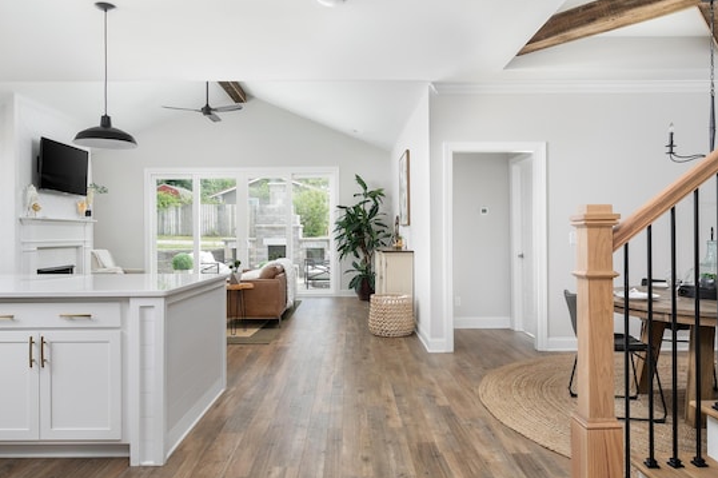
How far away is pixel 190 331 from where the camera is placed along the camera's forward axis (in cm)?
285

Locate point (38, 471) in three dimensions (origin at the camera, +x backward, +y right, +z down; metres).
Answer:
(-2.37, -1.56, 1.13)

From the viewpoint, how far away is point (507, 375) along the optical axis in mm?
3878

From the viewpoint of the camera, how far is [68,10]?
3.08 m

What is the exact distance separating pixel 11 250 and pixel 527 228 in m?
6.18

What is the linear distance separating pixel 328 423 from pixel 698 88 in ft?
15.4

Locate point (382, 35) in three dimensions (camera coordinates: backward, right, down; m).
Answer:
(-3.51, 0.17, -1.47)

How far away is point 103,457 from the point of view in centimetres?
253

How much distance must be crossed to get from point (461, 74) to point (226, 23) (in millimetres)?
2150

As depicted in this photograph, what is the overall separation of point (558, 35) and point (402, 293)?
3260 mm

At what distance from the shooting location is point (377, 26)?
3.34m

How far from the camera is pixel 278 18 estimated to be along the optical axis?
3.22 metres

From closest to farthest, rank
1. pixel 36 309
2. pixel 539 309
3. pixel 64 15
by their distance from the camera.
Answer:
pixel 36 309
pixel 64 15
pixel 539 309

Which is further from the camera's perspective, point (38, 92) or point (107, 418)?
point (38, 92)

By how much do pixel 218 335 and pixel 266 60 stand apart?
2273 millimetres

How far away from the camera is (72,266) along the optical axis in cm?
747

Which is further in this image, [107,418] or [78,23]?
[78,23]

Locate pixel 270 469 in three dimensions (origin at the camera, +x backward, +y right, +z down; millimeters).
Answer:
(-2374, -430, 1113)

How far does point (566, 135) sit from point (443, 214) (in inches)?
55.9

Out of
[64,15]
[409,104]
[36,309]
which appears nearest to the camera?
[36,309]

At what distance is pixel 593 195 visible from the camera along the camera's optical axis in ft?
15.6

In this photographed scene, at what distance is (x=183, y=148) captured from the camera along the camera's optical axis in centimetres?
887

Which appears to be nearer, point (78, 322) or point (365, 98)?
point (78, 322)
